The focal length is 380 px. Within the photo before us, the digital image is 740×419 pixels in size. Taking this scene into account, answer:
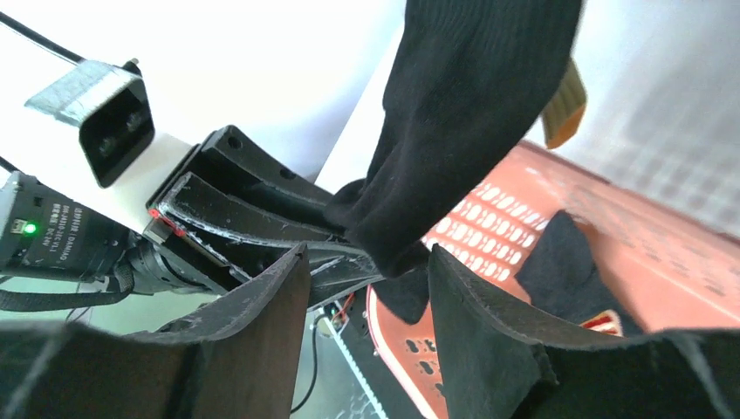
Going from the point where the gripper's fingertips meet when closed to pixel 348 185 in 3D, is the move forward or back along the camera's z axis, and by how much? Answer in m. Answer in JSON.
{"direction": "forward", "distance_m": 0.051}

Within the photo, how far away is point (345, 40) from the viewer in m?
0.76

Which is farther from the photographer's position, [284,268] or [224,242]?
[224,242]

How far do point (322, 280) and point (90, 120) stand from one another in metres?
0.13

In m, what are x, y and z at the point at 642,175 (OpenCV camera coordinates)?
(0.256, -0.032, 0.353)

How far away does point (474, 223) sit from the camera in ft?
1.17

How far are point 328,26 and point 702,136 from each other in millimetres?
626

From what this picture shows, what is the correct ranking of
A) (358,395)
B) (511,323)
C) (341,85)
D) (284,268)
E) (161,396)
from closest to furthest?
(161,396), (511,323), (284,268), (358,395), (341,85)

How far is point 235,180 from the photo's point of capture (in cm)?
20.5

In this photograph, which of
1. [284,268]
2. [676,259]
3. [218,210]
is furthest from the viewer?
[676,259]

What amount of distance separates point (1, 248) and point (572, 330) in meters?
0.25

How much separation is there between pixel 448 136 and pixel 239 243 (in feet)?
0.41

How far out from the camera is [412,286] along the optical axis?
203mm

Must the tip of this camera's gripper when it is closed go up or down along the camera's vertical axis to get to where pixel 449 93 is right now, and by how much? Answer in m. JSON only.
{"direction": "up", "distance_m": 0.054}

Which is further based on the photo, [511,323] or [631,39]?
[631,39]

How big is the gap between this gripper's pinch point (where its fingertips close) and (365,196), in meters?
0.03

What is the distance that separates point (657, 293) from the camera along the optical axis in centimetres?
31.5

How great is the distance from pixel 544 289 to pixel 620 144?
0.17 metres

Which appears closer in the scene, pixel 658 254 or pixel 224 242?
pixel 224 242

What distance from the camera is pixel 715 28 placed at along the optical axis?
34.2 centimetres

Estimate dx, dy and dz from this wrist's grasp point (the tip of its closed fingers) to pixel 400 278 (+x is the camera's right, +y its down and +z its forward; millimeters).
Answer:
(16, 20, 55)

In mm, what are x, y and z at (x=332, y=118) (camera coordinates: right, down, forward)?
(-89, -201, 828)

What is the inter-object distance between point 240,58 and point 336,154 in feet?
0.82

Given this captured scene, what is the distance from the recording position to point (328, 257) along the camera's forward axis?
0.20 metres

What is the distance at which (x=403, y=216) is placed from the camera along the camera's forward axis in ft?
0.45

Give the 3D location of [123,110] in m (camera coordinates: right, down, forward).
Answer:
(-0.110, -0.044, 0.164)

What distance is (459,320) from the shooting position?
0.10 m
